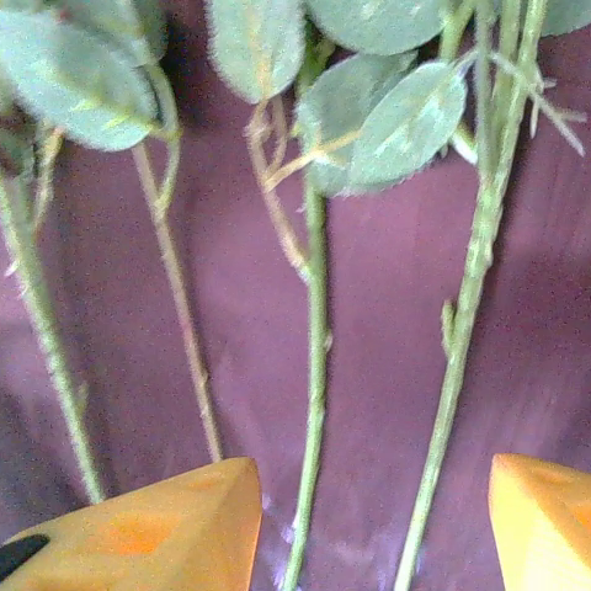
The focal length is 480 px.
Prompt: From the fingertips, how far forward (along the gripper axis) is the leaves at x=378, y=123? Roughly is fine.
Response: 2 inches.

